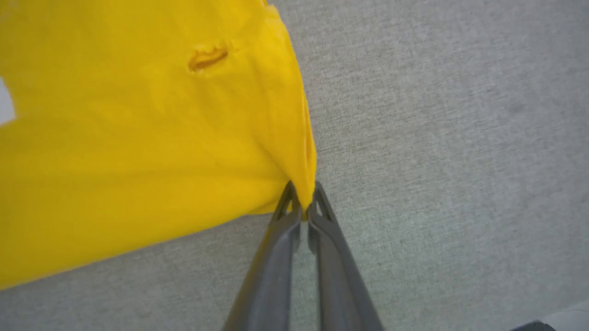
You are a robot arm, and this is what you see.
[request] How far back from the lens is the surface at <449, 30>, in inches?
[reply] The depth is 4.3 in.
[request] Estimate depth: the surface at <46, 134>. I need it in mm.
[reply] 100 mm, roughly.
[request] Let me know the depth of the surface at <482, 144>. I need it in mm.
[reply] About 108 mm from the camera.
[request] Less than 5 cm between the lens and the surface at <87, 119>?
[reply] no
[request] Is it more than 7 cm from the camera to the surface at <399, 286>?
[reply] yes
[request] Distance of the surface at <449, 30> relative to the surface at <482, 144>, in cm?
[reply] Close to 5.9 cm.
